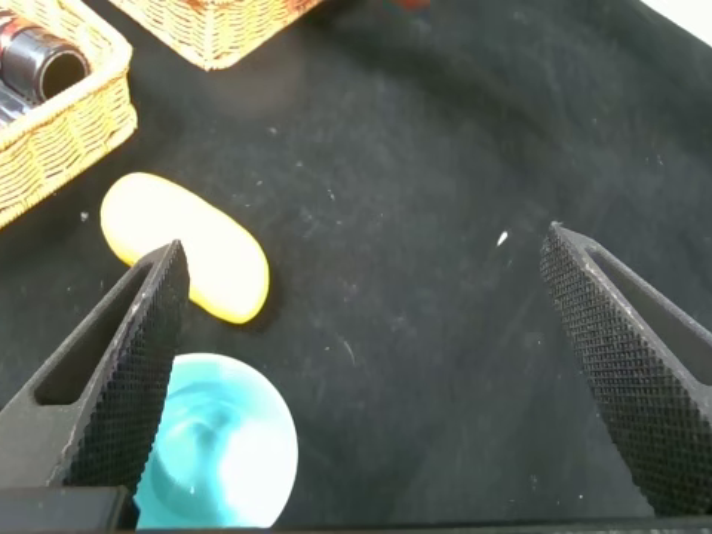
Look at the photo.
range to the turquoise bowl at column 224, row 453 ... 268 mm.
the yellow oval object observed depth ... 286 mm.
